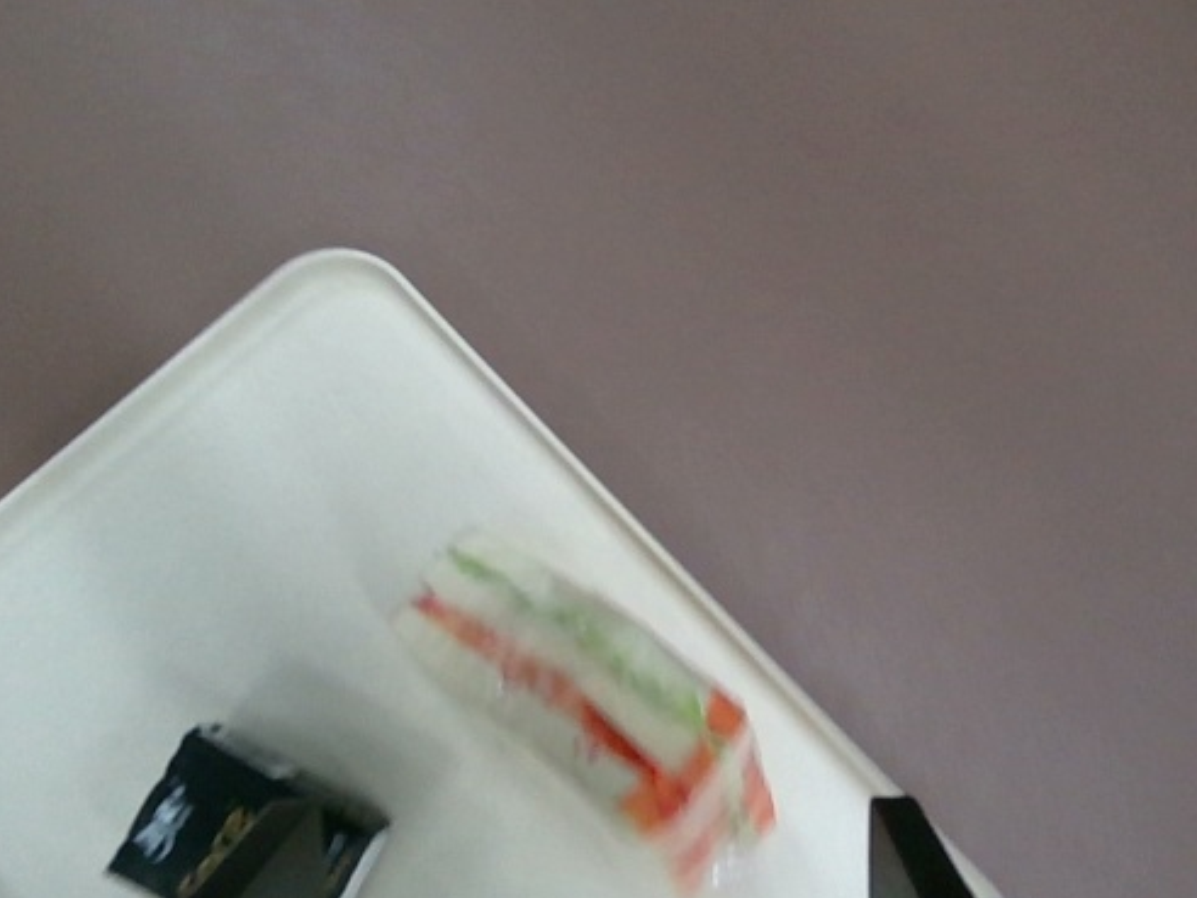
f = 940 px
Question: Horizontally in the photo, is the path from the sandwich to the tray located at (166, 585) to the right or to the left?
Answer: Left

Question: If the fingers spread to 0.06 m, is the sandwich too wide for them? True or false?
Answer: False

